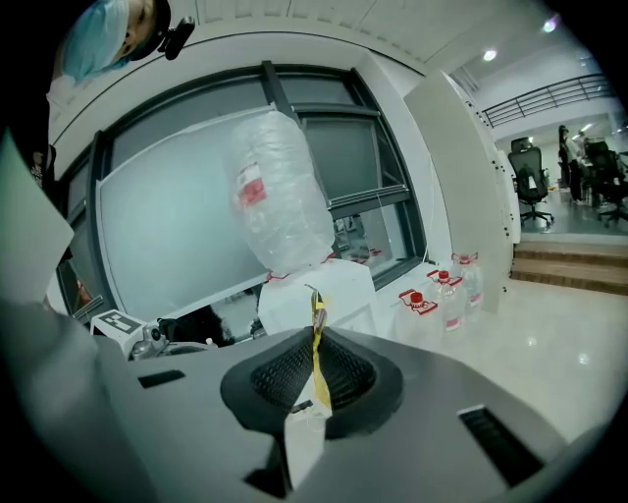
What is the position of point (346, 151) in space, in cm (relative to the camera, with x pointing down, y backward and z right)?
(-89.3, -115.3, 27.4)

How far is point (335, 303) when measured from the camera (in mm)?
361

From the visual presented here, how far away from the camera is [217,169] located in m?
0.82

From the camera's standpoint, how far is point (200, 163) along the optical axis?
0.78m

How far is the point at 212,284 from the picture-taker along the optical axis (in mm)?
854

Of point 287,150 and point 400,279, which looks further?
point 400,279

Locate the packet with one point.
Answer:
(316,359)

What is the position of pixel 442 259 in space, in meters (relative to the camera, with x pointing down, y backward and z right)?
(0.069, -1.141, 1.180)

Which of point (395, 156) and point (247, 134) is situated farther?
point (395, 156)

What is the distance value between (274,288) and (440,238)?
1442 mm

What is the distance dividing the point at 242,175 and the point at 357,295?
0.44 meters

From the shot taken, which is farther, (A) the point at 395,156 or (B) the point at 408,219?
(B) the point at 408,219

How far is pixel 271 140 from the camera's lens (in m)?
0.32

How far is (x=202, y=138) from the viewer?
760mm

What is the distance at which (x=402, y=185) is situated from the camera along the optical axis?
1.22m

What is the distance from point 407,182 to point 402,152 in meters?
0.29

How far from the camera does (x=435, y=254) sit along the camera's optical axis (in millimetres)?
1203

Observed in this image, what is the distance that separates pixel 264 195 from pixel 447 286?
3.511ft
